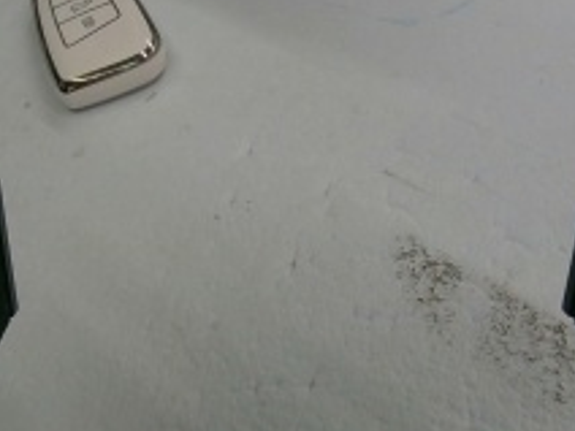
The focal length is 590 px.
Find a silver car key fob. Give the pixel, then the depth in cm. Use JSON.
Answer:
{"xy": [96, 20], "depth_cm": 19.8}

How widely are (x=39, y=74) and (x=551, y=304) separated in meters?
0.181

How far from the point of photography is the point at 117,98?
19.9 cm

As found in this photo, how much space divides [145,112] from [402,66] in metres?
0.091

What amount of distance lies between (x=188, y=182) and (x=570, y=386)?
114mm

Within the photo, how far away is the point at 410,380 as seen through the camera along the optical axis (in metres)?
0.150

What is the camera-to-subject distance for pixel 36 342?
0.498ft

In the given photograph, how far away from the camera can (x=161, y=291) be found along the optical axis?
0.161 m

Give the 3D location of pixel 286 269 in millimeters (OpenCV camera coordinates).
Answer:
(-1, 15, 165)

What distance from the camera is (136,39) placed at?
193 millimetres

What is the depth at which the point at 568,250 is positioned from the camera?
171mm

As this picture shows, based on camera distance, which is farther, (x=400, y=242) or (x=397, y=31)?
(x=397, y=31)

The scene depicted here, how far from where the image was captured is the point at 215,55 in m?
0.211

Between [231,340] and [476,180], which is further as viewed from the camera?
[476,180]

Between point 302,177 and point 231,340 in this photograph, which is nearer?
point 231,340

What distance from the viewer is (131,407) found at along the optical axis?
0.473 feet

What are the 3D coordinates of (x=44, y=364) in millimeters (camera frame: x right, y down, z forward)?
(-63, 39, 149)

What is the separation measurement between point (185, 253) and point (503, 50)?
0.440 feet
